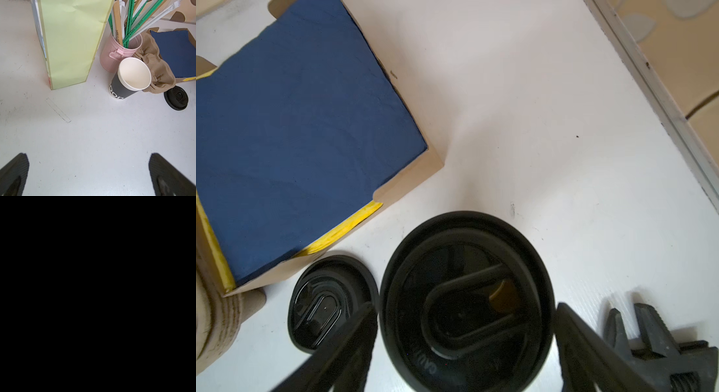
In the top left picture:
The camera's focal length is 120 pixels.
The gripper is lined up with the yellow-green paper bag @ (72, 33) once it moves 0.026 metres left and 0.075 metres up.
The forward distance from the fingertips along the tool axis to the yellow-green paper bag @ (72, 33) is 0.160 metres.
